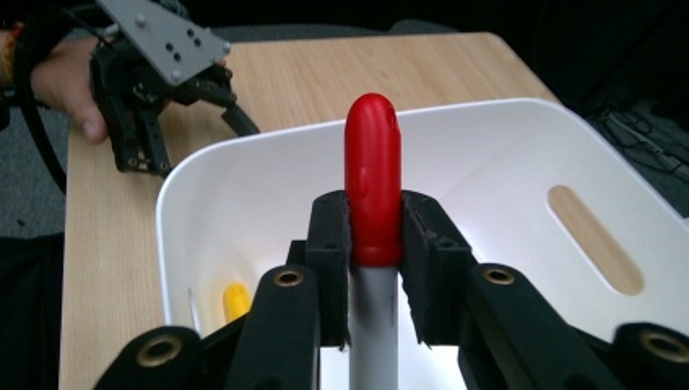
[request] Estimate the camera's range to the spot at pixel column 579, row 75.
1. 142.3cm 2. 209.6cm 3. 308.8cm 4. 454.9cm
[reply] 1
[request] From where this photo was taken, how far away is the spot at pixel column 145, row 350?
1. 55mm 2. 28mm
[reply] 1
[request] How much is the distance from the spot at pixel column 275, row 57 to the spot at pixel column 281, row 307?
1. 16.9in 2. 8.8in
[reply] 1
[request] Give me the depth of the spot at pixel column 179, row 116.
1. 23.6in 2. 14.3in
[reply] 2
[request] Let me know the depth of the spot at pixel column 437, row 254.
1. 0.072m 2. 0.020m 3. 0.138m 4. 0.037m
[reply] 1
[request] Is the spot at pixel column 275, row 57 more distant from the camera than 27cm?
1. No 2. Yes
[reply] 2
